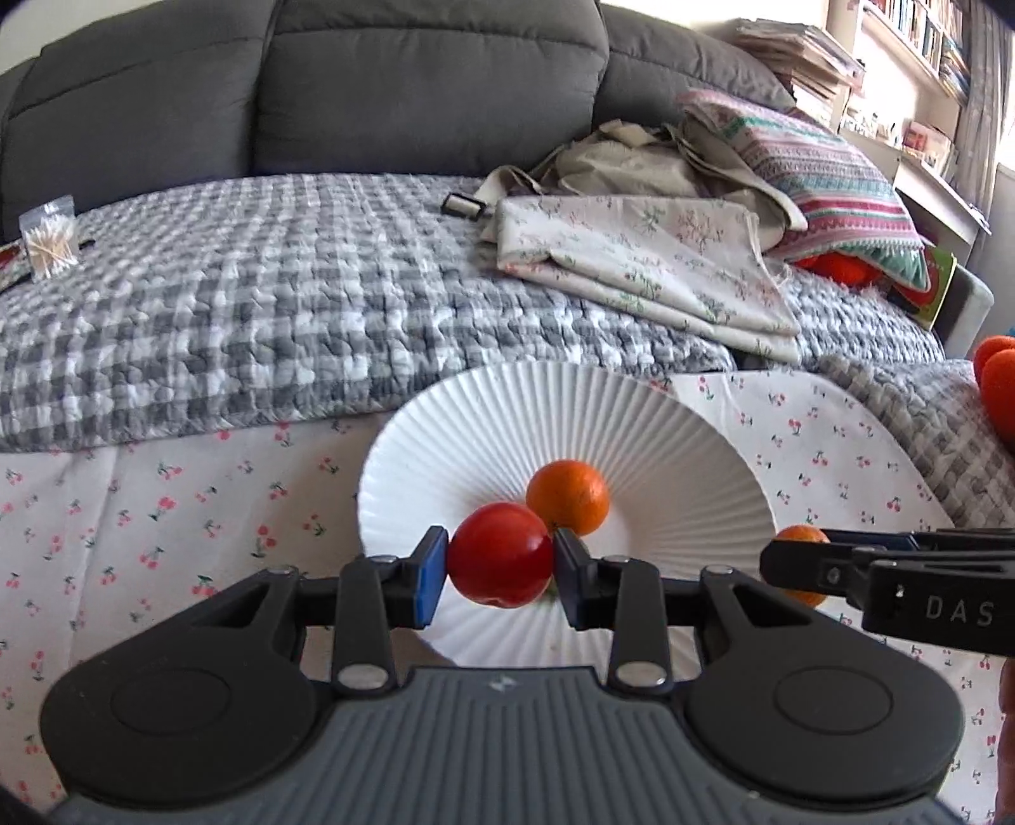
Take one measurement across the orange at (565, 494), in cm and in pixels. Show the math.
Physical size ≈ 4.4 cm
Opposite edges: (527, 486), (610, 505)
Size in the image = √((610 - 527)² + (505 - 486)²) = 85 px
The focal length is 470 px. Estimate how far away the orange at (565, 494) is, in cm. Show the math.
Depth = focal length × physical size / size in the image = 470 × 4.4 / 85 = 24.3 cm
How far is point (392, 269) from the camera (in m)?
0.349
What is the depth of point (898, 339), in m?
0.493
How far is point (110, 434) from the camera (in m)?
0.242
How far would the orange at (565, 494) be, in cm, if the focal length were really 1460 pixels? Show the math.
Depth = focal length × physical size / size in the image = 1460 × 4.4 / 85 = 75.6 cm
